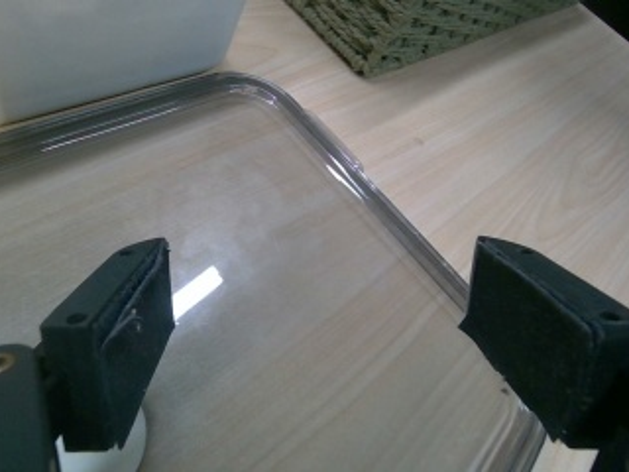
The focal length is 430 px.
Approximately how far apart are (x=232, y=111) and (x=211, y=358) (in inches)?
4.48

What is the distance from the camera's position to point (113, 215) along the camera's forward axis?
0.478 ft

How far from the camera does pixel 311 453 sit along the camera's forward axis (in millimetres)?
133

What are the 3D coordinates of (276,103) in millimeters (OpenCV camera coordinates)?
(-19, -65, 209)

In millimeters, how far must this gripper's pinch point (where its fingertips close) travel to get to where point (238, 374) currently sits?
50

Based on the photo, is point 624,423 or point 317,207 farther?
point 317,207

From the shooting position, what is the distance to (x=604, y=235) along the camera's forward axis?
26.5 centimetres

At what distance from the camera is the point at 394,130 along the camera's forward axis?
23.6 cm

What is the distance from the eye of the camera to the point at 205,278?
14.8 cm

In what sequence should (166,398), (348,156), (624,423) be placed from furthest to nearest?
(348,156) > (166,398) > (624,423)

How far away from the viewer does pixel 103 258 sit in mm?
137

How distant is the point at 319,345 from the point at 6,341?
98 mm

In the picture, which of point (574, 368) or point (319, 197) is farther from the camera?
point (319, 197)

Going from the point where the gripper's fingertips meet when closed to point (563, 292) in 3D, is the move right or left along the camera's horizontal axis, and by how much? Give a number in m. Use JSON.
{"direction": "right", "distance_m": 0.042}

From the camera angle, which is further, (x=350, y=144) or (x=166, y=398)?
(x=350, y=144)

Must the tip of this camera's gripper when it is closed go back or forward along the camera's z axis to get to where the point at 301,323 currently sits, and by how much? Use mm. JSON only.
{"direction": "forward", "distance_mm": 40}

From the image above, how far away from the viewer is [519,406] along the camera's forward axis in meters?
0.17

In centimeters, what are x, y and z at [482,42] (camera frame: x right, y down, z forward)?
(12.8, -14.8, 33.5)

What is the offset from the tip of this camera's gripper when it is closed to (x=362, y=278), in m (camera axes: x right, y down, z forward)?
(0.019, 0.010, 0.062)

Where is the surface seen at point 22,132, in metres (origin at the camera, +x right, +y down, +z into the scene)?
(-0.105, -0.037, 0.144)

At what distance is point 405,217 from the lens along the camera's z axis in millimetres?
206

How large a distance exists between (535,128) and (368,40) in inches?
5.52

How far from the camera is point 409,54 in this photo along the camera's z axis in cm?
26.4

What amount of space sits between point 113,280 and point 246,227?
97 millimetres

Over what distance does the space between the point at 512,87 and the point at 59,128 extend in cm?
29.6

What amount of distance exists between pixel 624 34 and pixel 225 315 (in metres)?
0.57

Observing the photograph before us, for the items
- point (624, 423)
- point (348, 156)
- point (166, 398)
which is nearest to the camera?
point (624, 423)
